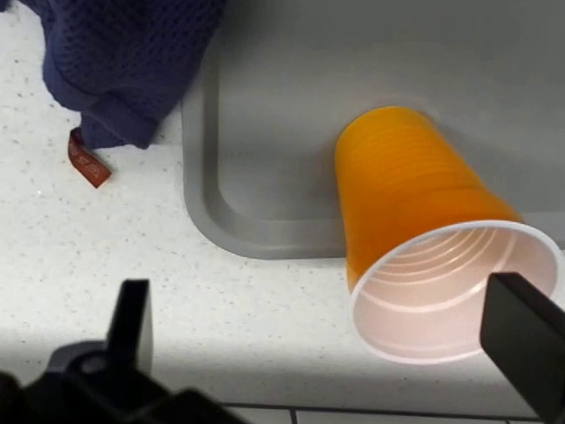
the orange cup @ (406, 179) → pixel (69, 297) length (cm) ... 25.3
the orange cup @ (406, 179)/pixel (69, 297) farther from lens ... pixel (69, 297)
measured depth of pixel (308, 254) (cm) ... 40.1
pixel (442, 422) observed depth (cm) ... 57.1
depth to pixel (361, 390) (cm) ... 53.3
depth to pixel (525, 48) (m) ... 0.345
